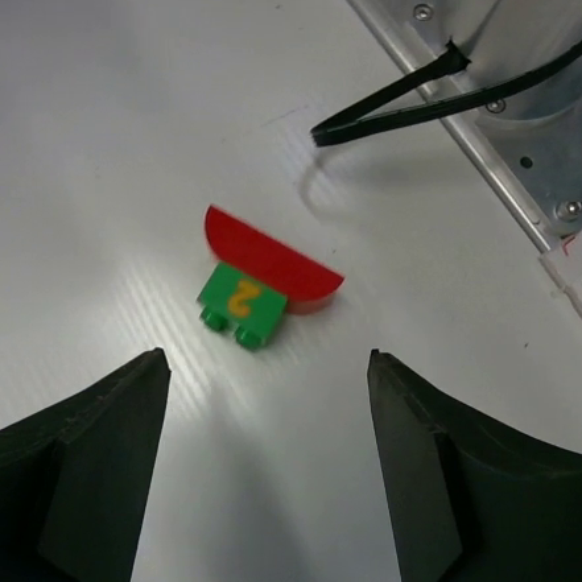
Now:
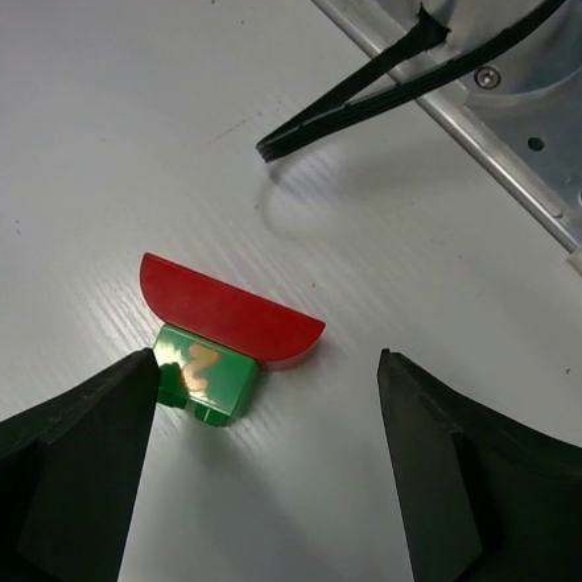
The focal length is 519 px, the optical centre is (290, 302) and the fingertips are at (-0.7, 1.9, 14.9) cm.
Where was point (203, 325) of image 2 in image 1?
[250, 266]
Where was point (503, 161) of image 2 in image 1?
[498, 173]
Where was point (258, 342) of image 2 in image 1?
[290, 285]
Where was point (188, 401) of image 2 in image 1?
[231, 322]
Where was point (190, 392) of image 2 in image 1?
[234, 316]
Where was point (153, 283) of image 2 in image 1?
[215, 228]
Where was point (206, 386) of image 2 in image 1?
[247, 312]
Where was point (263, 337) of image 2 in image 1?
[295, 282]
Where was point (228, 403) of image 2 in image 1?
[262, 328]
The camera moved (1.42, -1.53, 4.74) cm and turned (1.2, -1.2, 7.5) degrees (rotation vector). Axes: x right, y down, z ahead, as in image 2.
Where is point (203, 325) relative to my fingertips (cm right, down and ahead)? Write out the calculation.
Same point in image 1: (250, 266)
Lens distortion: small
Without the rotation = (250, 266) rotated by (-1.2, 1.2, -7.5) degrees = (257, 282)
Disparity in x = 257 - 203 = 54 px
Pixels from centre = 257 - 290 = -33 px
Depth = (focal length * move right - pixels from centre * move ahead) / disparity = (519 * 1.42 - (-33) * 4.74) / 54 = (736.98 - (-156.42)) / 54 = 893.4 / 54 = 16.5 cm
Right of the camera = (x - centre x) * depth / focal length = (203 - 290) * 16.5 / 519 = -2.8 cm
Down from the camera = (y - centre y) * depth / focal length = (325 - 302) * 16.5 / 519 = 0.7 cm
Offset = (right, down, depth) - fingertips = (-2.8, 0.7, 16.5) - (-0.7, 1.9, 14.9) = (-2.1, -1.2, 1.6) cm
Between the fingers? no
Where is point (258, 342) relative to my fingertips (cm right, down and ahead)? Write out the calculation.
Same point in image 1: (290, 285)
Lens distortion: small
Without the rotation = (290, 285) rotated by (-1.2, 1.2, -7.5) degrees = (299, 295)
Disparity in y = 295 - 342 = -47 px
Pixels from centre = 295 - 302 = -7 px
Depth = (focal length * move down - pixels from centre * move ahead) / disparity = (519 * (-1.53) - (-7) * 4.74) / (-47) = (-794.07 - (-33.18)) / (-47) = -760.89 / (-47) = 16.2 cm
Right of the camera = (x - centre x) * depth / focal length = (258 - 290) * 16.2 / 519 = -1.0 cm
Down from the camera = (y - centre y) * depth / focal length = (342 - 302) * 16.2 / 519 = 1.2 cm
Offset = (right, down, depth) - fingertips = (-1.0, 1.2, 16.2) - (-0.7, 1.9, 14.9) = (-0.3, -0.7, 1.3) cm
Between the fingers? maybe
